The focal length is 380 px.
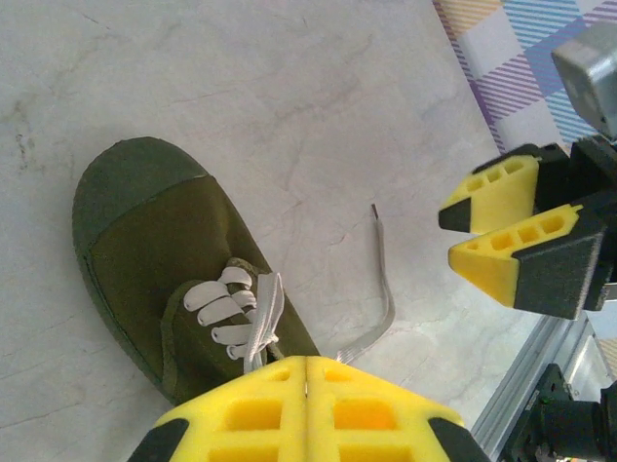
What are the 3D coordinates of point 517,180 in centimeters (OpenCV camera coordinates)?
(12.2, -2.9, 22.3)

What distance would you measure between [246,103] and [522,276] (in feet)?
0.818

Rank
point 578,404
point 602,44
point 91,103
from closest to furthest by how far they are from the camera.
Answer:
point 602,44
point 91,103
point 578,404

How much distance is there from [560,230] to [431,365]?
9.67 inches

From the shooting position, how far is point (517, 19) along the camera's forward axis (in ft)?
2.142

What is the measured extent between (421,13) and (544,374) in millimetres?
579

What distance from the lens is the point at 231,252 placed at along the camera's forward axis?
22.6 cm

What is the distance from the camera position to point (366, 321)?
0.342m

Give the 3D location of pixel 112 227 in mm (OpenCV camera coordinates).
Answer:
(-102, -2, 196)

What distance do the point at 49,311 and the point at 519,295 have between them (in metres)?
0.243

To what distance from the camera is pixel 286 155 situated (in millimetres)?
339

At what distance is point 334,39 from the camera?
441 mm

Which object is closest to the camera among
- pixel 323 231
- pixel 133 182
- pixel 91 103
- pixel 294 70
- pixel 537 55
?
pixel 133 182

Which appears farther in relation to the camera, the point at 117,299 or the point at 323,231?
the point at 323,231

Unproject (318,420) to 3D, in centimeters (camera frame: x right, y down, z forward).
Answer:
(0.2, 3.1, 6.3)

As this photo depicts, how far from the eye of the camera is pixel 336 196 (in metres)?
0.366

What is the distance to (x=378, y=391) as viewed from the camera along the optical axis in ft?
0.238

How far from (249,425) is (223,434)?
14 millimetres

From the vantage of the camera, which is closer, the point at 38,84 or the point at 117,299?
the point at 117,299

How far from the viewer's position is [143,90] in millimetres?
270

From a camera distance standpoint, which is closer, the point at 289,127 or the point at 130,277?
the point at 130,277

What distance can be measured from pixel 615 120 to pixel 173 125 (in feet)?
0.852

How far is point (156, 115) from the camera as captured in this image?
0.271m
